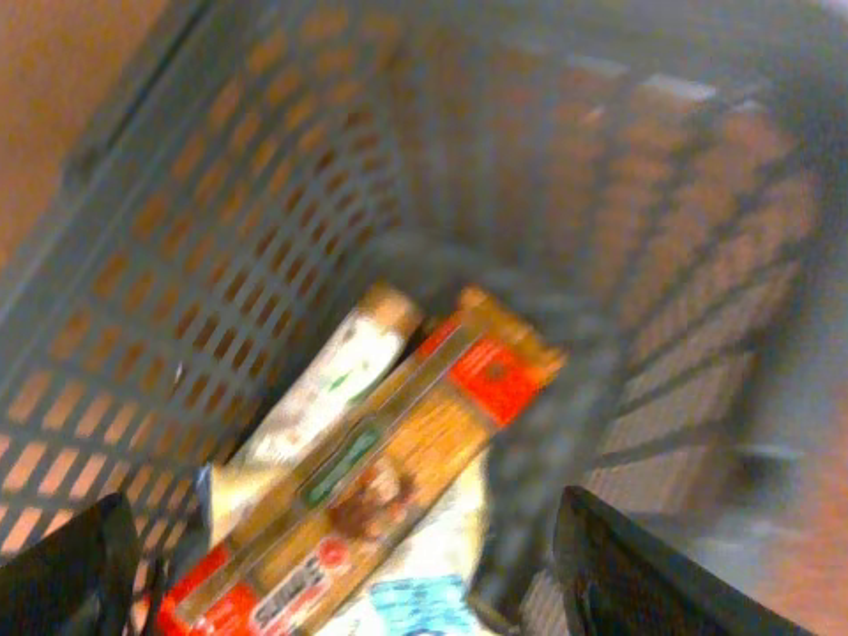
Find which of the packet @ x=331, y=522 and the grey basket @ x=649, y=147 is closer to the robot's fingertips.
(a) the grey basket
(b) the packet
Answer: a
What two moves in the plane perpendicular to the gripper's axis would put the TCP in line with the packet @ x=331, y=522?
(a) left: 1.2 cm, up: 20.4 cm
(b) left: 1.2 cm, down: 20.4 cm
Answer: b
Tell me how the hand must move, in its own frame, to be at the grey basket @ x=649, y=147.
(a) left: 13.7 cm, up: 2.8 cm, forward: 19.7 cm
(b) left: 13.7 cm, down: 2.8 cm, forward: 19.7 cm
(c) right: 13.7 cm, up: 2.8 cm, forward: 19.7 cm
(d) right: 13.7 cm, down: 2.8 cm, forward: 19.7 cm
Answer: c
